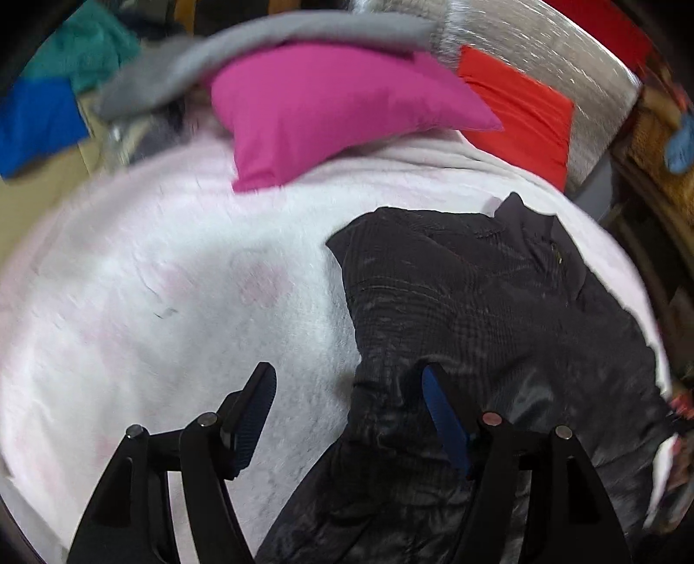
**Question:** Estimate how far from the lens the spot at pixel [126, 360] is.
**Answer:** 14.3 centimetres or so.

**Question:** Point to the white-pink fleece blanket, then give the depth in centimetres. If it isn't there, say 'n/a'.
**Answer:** [173, 282], 18.3 centimetres

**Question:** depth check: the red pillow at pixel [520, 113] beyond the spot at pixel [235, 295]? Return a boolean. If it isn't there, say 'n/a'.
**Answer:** true

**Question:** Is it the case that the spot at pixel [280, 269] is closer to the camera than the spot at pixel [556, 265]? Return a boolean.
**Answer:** true

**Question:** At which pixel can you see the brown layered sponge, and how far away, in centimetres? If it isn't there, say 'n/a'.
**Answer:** n/a

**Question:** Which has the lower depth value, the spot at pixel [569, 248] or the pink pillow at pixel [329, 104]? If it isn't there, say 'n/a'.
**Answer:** The pink pillow at pixel [329, 104], it seems.

